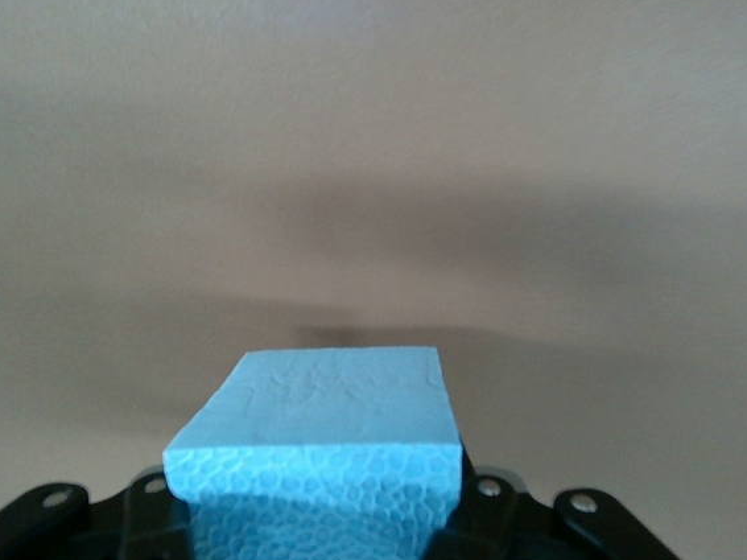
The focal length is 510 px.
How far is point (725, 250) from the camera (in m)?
0.194
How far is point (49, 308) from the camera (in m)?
0.200
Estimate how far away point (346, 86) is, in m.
0.177
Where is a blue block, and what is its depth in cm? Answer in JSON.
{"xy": [318, 460], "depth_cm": 10.7}
